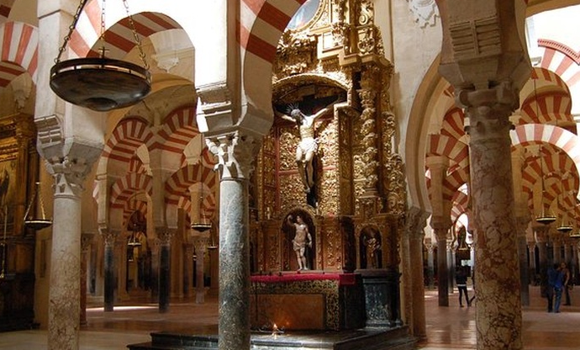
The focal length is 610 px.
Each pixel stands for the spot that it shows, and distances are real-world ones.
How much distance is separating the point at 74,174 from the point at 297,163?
319cm

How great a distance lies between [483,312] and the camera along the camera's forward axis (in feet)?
10.8

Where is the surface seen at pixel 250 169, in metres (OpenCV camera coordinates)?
(-0.32, -0.04, 4.93)

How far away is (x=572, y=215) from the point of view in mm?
21528

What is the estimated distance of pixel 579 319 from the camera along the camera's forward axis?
33.3 feet

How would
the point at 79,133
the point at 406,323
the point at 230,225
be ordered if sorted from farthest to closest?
the point at 406,323
the point at 79,133
the point at 230,225

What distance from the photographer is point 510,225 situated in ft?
10.9

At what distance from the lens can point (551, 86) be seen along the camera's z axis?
40.4 ft

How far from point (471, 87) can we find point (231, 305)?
2399 mm

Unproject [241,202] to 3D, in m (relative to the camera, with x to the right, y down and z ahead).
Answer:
(-0.38, 0.22, 4.80)

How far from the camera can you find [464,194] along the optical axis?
2007 cm

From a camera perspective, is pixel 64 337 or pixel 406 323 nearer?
pixel 64 337

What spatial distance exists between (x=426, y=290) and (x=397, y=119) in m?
15.7

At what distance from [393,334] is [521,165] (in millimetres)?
8281

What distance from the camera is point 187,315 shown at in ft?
38.4

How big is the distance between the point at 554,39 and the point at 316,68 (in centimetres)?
461

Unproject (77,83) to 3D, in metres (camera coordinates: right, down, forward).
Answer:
(-1.56, -0.67, 4.51)

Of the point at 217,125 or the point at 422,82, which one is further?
the point at 422,82

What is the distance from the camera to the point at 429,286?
24054mm

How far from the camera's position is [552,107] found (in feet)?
43.0

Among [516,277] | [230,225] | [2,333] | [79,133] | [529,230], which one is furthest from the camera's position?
[529,230]

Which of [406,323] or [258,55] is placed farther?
[406,323]

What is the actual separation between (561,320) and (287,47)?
20.8 feet
